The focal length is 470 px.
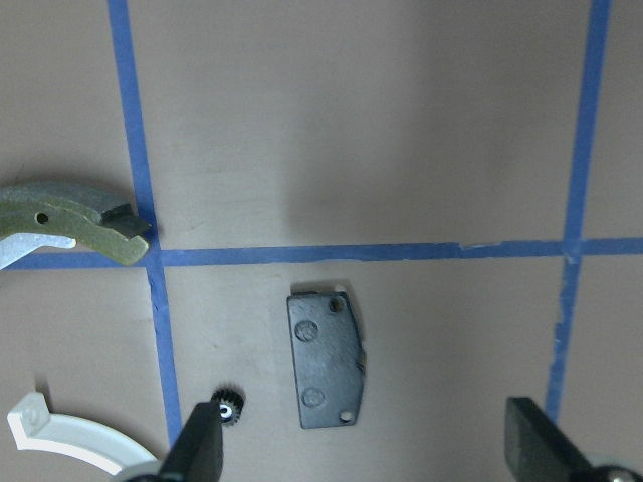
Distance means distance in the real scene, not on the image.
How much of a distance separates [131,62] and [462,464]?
31.1 centimetres

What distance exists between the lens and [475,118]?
0.799 ft

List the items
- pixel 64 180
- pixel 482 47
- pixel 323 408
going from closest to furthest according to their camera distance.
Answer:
1. pixel 482 47
2. pixel 64 180
3. pixel 323 408

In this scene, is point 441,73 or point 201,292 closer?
point 441,73

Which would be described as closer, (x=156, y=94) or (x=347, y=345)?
(x=156, y=94)

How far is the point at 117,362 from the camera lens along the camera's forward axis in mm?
289

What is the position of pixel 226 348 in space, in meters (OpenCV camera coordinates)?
(-0.060, 0.065, 0.285)

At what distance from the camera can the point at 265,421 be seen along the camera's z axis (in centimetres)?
29.8

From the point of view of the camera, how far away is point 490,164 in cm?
25.0

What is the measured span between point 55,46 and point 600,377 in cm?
36.0

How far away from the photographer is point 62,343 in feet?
0.939

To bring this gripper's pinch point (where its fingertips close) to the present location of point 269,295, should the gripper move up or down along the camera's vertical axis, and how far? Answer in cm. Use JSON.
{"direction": "up", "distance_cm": 2.6}

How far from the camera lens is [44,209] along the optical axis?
0.244 meters

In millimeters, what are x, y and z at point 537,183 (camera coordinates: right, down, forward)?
(115, -32, 252)

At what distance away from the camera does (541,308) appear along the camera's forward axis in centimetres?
27.2

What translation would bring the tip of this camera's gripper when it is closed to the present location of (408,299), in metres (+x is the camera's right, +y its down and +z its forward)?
(0.037, -0.024, 0.113)

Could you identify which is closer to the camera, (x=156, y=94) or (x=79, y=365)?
(x=156, y=94)

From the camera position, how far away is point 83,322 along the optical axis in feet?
0.926

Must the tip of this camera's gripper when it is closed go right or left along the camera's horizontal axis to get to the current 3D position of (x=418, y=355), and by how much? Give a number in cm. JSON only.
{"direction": "right", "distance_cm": 4.5}

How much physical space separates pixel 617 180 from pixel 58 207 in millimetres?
294

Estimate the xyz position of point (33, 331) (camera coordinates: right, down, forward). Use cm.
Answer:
(-17.8, 5.5, 28.4)

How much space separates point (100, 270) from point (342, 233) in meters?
0.143

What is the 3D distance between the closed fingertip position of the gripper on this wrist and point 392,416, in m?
0.148

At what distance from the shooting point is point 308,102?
0.798 ft

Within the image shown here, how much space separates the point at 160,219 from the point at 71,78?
8.5cm

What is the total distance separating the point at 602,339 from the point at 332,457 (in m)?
0.183

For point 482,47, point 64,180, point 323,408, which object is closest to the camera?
point 482,47
